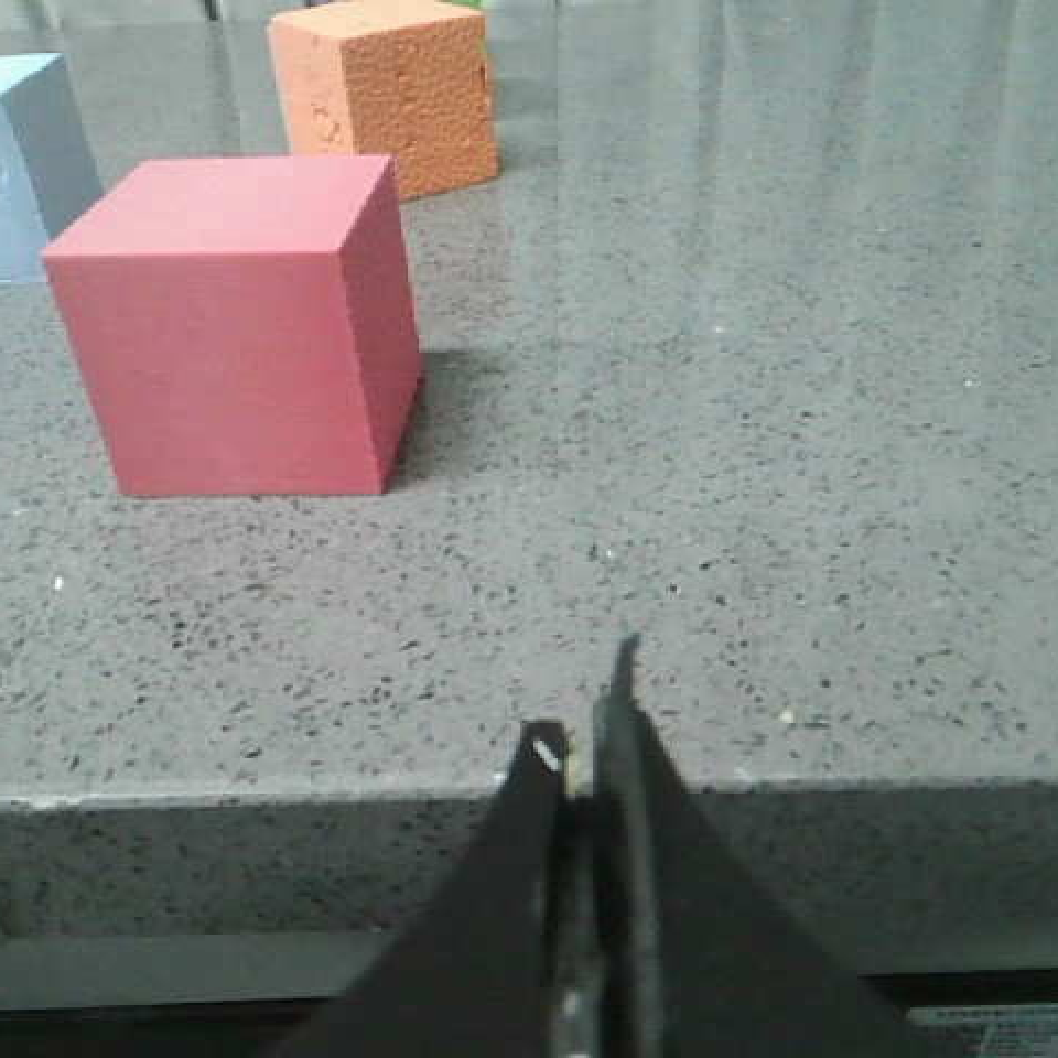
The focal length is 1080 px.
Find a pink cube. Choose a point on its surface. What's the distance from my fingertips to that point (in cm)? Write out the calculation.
Where the fingertips would meet: pixel (596, 801), depth ~ 11.7 cm
Pink cube: pixel (234, 298), depth ~ 22.5 cm
Forward = object depth - fingertip depth = 22.5 - 11.7 = 10.8 cm
Right of the fingertips ~ -7.2 cm
Down from the fingertips ~ -7.4 cm
Total distance = sqrt(forward**2 + right**2 + down**2) = sqrt(10.8**2 + (-7.2)**2 + (-7.4)**2) = 14.9 cm
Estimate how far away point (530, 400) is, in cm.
28.6
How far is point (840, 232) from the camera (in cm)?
37.0
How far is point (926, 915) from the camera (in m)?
0.194
